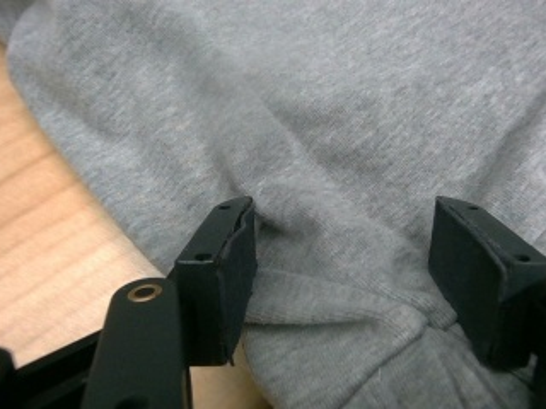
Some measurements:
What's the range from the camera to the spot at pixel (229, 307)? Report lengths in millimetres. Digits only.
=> 74
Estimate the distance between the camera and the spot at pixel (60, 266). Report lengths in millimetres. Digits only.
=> 115
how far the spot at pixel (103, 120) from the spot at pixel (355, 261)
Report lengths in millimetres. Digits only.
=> 86
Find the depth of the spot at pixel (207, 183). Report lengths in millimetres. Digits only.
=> 106
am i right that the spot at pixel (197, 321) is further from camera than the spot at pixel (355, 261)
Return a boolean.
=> False
